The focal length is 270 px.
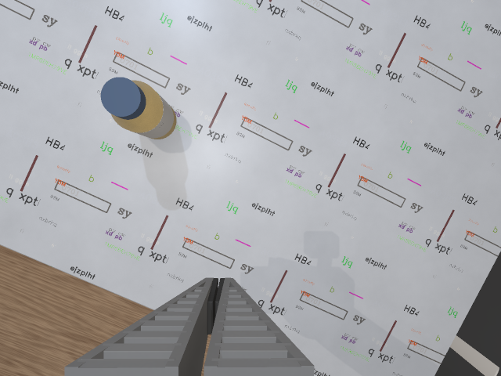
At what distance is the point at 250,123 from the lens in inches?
12.37

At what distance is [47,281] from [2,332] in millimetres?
298

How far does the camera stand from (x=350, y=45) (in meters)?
0.315

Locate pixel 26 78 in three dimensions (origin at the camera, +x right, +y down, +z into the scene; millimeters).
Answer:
(-245, -119, 295)

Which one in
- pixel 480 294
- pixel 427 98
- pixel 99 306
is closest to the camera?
pixel 427 98

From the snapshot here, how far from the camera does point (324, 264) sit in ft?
1.090

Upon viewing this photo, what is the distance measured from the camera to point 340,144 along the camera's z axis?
323mm

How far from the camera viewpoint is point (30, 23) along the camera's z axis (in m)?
0.291

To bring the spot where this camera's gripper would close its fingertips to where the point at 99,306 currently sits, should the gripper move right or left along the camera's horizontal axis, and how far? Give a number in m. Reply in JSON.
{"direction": "left", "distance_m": 0.647}

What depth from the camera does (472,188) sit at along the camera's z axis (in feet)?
1.108

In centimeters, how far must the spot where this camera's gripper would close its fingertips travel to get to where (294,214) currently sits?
20.9

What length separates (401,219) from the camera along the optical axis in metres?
0.335

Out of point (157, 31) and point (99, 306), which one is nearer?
point (157, 31)

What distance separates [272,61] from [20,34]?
275 millimetres

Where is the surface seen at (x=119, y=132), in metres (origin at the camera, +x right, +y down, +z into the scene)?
(-0.148, -0.063, 0.305)

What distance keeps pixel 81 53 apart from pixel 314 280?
1.225 feet

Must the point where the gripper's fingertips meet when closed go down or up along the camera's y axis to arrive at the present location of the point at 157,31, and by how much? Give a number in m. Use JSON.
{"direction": "up", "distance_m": 0.222}

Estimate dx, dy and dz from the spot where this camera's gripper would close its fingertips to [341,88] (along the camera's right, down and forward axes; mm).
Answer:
(122, -166, 190)

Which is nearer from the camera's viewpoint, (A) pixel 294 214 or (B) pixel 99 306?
(A) pixel 294 214

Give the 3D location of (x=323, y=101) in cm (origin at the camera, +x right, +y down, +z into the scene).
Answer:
(8.6, -10.2, 31.8)

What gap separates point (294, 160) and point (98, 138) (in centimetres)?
22.6

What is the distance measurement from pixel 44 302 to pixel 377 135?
4.775 feet

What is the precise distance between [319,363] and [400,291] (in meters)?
0.137

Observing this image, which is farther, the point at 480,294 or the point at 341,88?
the point at 480,294

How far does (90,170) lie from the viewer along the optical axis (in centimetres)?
30.6

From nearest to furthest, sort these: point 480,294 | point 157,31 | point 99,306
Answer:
point 157,31
point 480,294
point 99,306

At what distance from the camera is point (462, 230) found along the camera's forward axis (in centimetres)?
34.1
